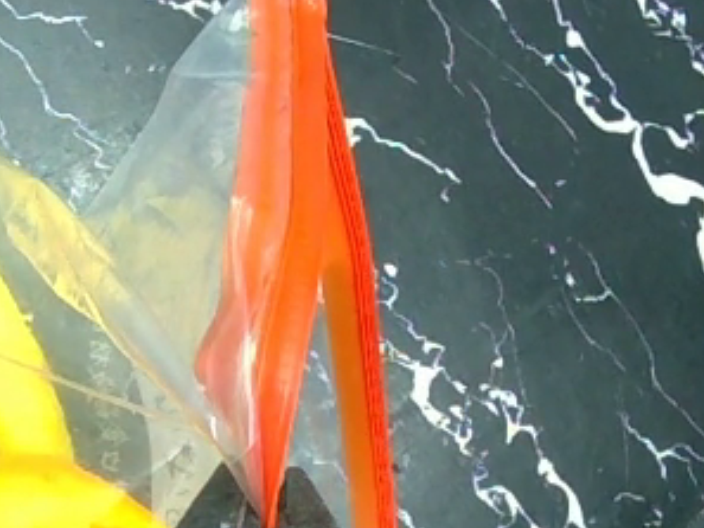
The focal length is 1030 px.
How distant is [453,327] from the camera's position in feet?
1.18

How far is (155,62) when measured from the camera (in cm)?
33.1

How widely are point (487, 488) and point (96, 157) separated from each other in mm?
171

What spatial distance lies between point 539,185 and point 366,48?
8.1cm

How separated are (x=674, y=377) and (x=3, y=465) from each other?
0.852 feet

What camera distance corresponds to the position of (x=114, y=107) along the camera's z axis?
32.2 centimetres

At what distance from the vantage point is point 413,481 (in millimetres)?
341

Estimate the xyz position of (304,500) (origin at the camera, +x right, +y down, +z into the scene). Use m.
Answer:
(-0.006, 0.029, 0.124)

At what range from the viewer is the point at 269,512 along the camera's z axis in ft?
0.38

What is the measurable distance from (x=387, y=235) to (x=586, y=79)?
109mm

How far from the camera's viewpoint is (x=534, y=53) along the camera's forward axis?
39.4 cm

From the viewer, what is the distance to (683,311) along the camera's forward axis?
0.40 metres

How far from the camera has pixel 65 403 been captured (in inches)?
10.15

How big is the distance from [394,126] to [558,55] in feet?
0.26

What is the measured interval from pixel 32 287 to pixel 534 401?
0.18 metres

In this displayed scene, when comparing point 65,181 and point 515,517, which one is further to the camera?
point 515,517

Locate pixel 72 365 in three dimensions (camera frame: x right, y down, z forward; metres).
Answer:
(-0.073, 0.027, 0.263)

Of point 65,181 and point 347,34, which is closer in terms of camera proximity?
point 65,181

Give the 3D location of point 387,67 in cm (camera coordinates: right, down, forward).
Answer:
(1.2, -6.8, 36.7)

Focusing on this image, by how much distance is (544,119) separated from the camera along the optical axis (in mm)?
391
